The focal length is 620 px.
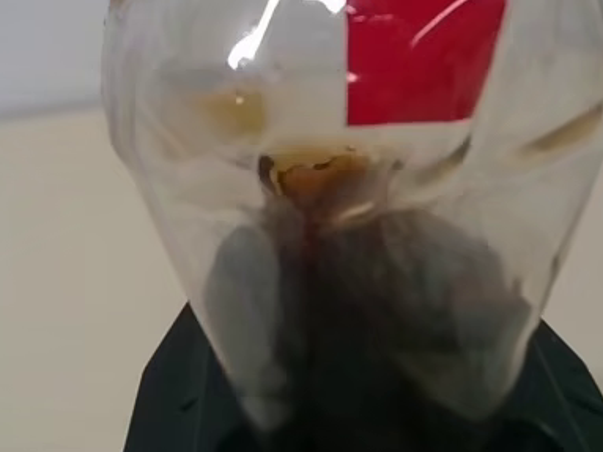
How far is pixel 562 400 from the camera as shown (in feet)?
0.23

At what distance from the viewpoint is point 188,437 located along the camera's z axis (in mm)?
63

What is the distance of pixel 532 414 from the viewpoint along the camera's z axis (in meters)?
0.07

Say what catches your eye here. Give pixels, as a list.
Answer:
- little dark drink (375, 281)

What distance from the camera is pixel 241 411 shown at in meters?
0.07
